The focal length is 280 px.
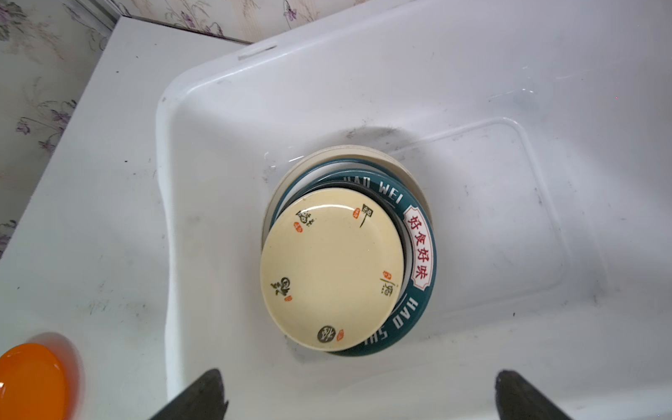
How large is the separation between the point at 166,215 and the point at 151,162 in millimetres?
265

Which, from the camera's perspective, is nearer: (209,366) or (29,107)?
(209,366)

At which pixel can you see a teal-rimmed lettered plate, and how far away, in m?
(421, 253), 0.267 m

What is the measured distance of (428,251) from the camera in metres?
0.265

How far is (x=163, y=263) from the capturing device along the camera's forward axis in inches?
16.48

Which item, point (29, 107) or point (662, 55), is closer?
point (662, 55)

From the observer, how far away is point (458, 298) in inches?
12.08

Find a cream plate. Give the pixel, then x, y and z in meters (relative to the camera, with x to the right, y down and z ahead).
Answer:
(330, 275), at (-0.004, 0.067, 0.302)

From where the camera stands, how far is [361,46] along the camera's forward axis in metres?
0.266

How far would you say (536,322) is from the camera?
0.920 feet

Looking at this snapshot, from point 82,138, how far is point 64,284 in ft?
0.750

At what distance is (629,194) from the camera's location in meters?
0.223

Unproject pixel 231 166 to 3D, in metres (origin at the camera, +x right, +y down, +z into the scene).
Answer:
(-0.115, -0.045, 0.329)

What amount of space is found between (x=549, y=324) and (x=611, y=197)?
0.133 meters

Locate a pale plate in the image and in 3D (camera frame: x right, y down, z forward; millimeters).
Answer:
(341,151), at (9, -62, 327)

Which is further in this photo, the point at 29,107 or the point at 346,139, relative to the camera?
the point at 29,107

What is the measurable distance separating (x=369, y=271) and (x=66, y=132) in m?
0.582

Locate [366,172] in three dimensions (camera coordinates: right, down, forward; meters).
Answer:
(0.034, -0.036, 0.302)

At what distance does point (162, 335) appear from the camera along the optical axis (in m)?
0.392

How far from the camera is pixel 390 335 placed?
0.262 metres
